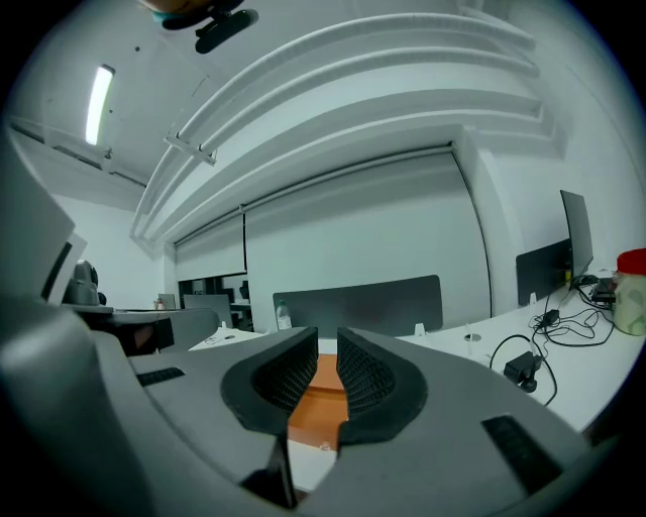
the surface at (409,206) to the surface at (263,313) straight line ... 51.6 inches
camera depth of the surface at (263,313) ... 45.9 inches
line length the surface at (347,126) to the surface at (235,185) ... 38.8 inches
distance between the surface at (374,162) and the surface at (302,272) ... 35.3 inches
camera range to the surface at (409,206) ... 32.6 inches
